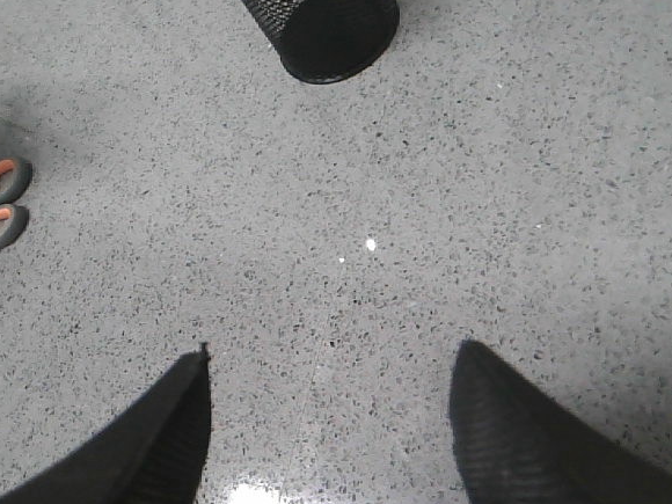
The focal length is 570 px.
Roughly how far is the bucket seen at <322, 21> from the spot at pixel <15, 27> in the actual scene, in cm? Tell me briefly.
That's roughly 35 cm.
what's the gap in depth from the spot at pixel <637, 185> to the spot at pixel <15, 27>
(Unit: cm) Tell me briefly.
Roughly 25 cm.
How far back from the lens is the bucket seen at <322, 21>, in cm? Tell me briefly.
Looks like 32 cm.
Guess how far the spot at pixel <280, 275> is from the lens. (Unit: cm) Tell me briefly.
It's 31 cm away.
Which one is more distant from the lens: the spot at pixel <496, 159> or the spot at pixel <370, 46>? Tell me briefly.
The spot at pixel <370, 46> is deeper.
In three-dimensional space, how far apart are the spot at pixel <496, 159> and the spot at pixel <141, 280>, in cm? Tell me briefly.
roughly 22 cm
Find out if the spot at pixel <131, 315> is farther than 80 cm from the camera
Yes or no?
No.
